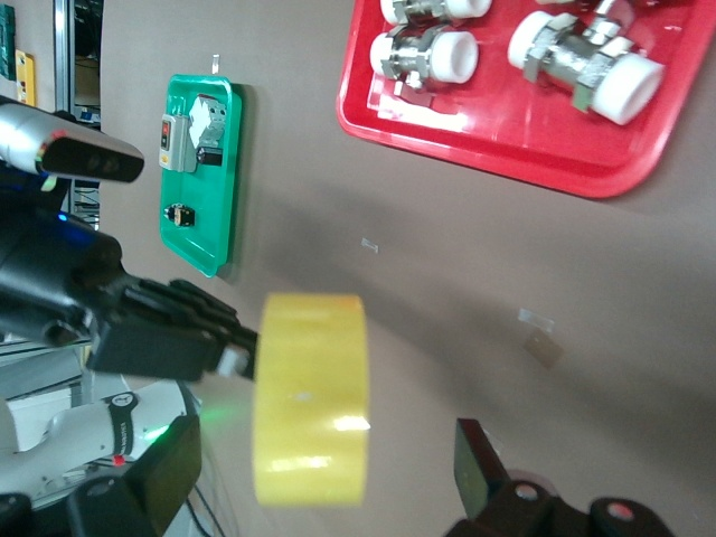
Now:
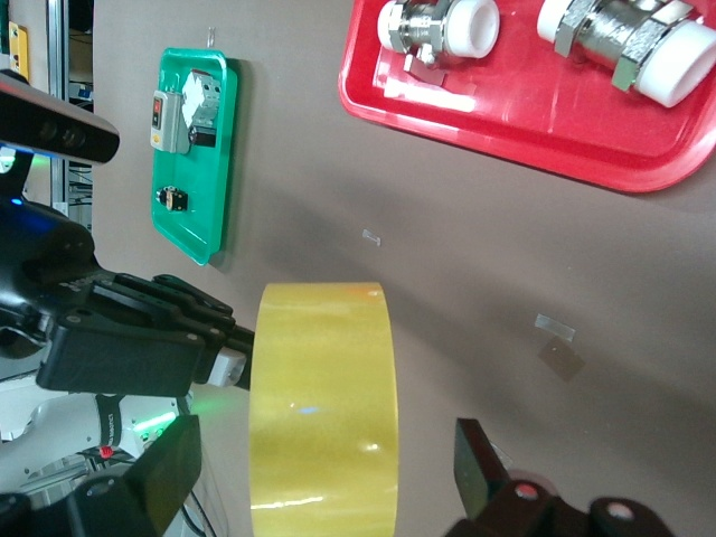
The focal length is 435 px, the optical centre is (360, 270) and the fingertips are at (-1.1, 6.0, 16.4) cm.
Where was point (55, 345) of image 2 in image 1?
[102, 338]
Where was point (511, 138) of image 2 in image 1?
[492, 152]
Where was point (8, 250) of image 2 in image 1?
[59, 258]
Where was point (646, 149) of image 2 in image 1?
[605, 160]
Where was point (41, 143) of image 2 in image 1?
[87, 172]
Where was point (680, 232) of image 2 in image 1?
[639, 231]
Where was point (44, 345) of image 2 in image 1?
[89, 338]
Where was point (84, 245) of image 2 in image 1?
[114, 254]
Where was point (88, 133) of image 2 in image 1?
[122, 161]
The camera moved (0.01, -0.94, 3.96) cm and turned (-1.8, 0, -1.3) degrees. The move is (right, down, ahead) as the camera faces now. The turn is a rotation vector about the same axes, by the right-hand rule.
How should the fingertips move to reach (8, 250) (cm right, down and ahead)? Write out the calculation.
Match in image 1: (59, 258)
Lens distortion: small
Corrected for the turn = (59, 258) rotated by (1.8, 0, 1.3) degrees = (59, 237)
Shift in x = 59 - 8 = 51 px
Pixels from centre = 59 - 360 = -301 px
Depth = (focal length * move right - pixels from centre * move ahead) / shift = (435 * 0.01 - (-301) * 3.96) / 51 = (4.35 - (-1191.96)) / 51 = 1196.31 / 51 = 23.5 cm
Right of the camera ~ -19.4 cm
Down from the camera ~ -1.1 cm
From the fingertips = (right, down, depth) - fingertips = (-19.4, -1.1, 23.5) - (-1.1, 6.0, 16.4) = (-18.3, -7.1, 7.1) cm
If I closed now, would that point be between the fingertips? no
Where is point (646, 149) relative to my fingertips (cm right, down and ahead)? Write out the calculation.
Match in image 1: (605, 160)
Lens distortion: small
Corrected for the turn = (605, 160) rotated by (1.8, 0, 1.3) degrees = (610, 151)
Shift in x = 610 - 646 = -36 px
Pixels from centre = 610 - 360 = 250 px
Depth = (focal length * move right - pixels from centre * move ahead) / shift = (435 * 0.01 - 250 * 3.96) / (-36) = (4.35 - 990) / (-36) = -985.65 / (-36) = 27.4 cm
Right of the camera ~ 18.2 cm
Down from the camera ~ -7.7 cm
From the fingertips = (right, down, depth) - fingertips = (18.2, -7.7, 27.4) - (-1.1, 6.0, 16.4) = (19.3, -13.7, 11.0) cm
If I closed now, would that point be between the fingertips? no
